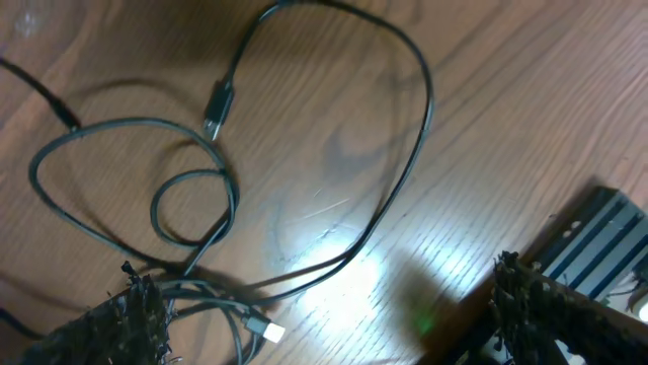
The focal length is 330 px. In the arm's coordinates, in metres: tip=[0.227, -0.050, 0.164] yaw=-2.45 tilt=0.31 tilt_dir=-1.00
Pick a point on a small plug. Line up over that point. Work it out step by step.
Small plug: pixel (219, 105)
Spot straight below the gripper: (313, 197)
Offset right in the picture ≈ -0.073 m
Offset up in the picture ≈ 0.072 m
Picture right, in the arm's axes = (cos(yaw), sin(yaw)) = (cos(-2.45), sin(-2.45)) = (-0.770, -0.638)
Picture up, in the arm's axes = (-sin(yaw), cos(yaw)) = (0.638, -0.770)
Move = offset right × picture right + offset up × picture up = -0.073 × (-0.770, -0.638) + 0.072 × (0.638, -0.770) = (0.102, -0.009) m
New position = tip + move = (0.227, -0.050) + (0.102, -0.009) = (0.329, -0.059) m
Distance to move = √(0.102² + (-0.009)²) = 0.102 m
Already lined up (within 0.02 m)? 0.102 ≥ 0.02, so no
